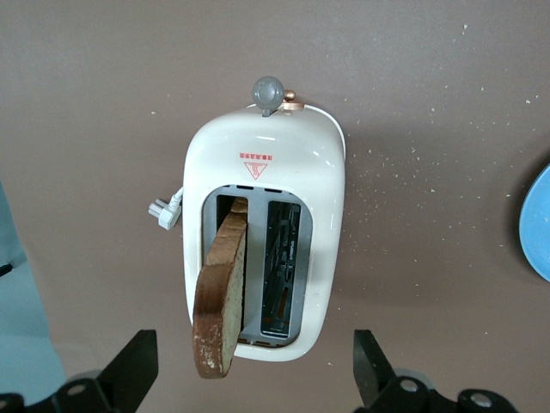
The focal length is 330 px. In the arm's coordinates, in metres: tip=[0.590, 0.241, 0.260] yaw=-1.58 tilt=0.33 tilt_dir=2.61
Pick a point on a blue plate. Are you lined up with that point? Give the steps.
Blue plate: pixel (535, 211)
Spot straight below the gripper: (289, 232)
Offset right in the picture ~ 0.259 m
Offset up in the picture ~ -0.024 m, after correcting for the viewing angle (in raw pixels, the point is above the landing spot)
Picture right, in the arm's axes = (cos(yaw), sin(yaw)) = (cos(-1.58), sin(-1.58)) = (-0.009, -1.000)
Picture up, in the arm's axes = (-sin(yaw), cos(yaw)) = (1.000, -0.009)
Move = offset right * picture right + offset up * picture up = 0.259 * (-0.009, -1.000) + (-0.024) * (1.000, -0.009) = (-0.026, -0.259) m
Target = tip + move = (0.590, 0.241) + (-0.026, -0.259) = (0.564, -0.018) m
Length of the move = sqrt((-0.026)**2 + (-0.259)**2) = 0.260 m
Lined up (within 0.02 m)? 0.260 >= 0.02, so no
